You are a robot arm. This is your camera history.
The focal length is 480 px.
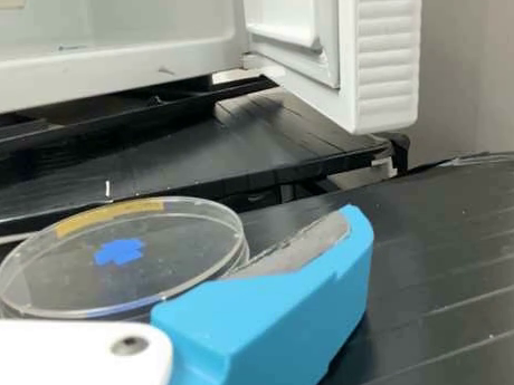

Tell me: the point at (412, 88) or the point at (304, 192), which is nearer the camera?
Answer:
the point at (412, 88)
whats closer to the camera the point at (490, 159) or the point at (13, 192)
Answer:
the point at (490, 159)
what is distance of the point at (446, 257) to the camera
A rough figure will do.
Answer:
0.18 meters
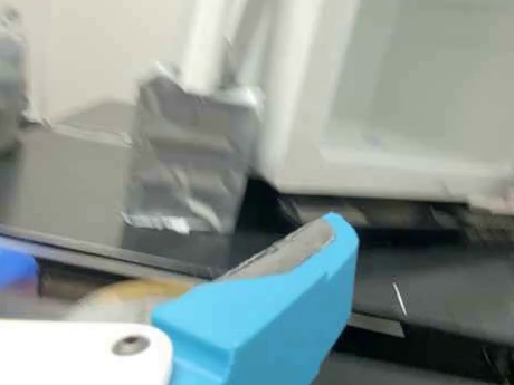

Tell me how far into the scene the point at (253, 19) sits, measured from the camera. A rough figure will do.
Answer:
0.45 meters
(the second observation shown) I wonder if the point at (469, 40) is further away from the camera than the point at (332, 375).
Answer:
yes
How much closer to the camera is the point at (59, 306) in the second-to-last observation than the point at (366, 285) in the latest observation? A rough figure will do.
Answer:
0.19 meters
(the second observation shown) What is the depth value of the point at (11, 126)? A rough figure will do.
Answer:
0.49 meters
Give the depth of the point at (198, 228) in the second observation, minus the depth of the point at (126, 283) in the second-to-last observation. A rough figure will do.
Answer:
0.22 meters
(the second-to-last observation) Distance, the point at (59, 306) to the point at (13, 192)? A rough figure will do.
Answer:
0.18 meters
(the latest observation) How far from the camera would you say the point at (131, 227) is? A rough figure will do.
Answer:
0.39 meters
